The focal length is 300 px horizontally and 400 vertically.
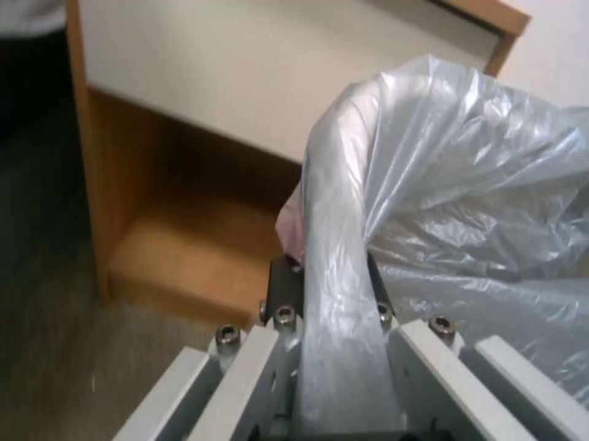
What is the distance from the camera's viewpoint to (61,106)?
0.450 m

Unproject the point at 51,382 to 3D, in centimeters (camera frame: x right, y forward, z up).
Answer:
(-32.3, 39.5, -15.7)

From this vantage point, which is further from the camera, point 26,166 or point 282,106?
point 26,166

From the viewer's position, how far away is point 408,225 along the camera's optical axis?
18.1cm

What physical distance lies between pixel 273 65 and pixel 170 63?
100 mm

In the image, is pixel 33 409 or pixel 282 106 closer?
pixel 282 106

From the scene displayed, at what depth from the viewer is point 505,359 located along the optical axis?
0.079 metres

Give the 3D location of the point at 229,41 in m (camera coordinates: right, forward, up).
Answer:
(-0.060, 0.276, 0.128)

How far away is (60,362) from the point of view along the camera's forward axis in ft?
1.341

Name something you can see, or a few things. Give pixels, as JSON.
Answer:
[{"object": "bag", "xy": [454, 184]}]

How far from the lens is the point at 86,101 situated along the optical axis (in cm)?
31.4

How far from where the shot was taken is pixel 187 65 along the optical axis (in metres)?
0.288

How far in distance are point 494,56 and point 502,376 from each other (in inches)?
10.73

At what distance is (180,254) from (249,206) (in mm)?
164

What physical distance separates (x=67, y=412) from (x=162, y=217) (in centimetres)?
24.5

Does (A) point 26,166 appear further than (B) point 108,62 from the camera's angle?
Yes

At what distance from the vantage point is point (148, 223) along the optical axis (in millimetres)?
505

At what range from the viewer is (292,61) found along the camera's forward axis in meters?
0.282
